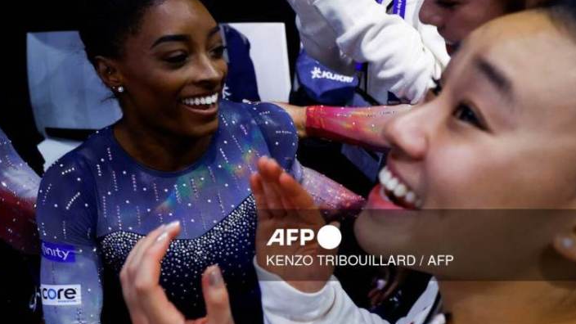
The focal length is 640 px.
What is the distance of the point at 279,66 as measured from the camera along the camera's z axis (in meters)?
0.91

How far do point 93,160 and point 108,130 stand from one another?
0.16 feet

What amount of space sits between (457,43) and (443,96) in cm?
24

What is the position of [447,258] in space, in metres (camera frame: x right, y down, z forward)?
(0.17, 0.10, 0.71)

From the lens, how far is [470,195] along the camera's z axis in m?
0.64

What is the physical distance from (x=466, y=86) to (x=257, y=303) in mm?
483

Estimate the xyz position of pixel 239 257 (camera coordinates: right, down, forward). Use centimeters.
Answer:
(-7, 14, 91)

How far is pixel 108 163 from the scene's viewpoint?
864mm

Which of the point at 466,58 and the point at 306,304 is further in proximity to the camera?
the point at 306,304

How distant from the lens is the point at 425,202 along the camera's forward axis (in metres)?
0.67

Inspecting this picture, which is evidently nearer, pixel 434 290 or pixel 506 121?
pixel 506 121

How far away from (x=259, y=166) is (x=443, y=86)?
212 mm

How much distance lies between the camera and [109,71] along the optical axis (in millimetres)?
837

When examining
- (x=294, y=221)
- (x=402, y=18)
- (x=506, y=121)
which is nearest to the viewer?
(x=506, y=121)

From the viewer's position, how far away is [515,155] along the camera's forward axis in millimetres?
624

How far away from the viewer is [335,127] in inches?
38.1

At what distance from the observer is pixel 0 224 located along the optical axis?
0.89m

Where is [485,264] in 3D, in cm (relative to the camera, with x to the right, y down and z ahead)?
(21, 11, 70)

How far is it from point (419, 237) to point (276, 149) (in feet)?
0.97

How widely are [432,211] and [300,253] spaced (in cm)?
20

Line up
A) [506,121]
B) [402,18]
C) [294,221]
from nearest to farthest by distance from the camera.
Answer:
[506,121]
[294,221]
[402,18]

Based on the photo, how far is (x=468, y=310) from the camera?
2.35 feet
